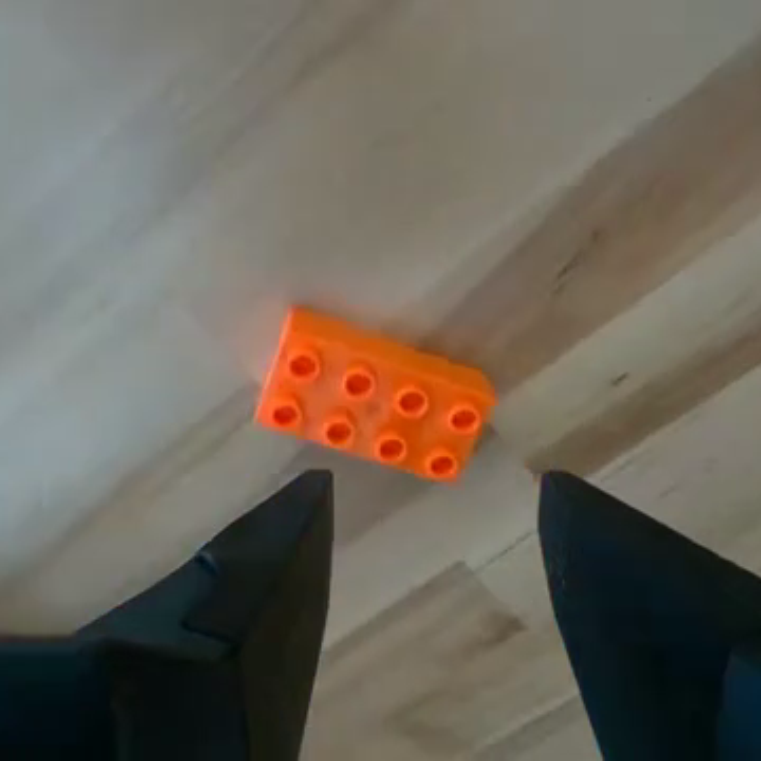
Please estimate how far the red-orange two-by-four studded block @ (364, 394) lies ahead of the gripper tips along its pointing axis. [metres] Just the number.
0.080

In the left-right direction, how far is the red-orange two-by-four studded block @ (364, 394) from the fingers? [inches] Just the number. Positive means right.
-0.6

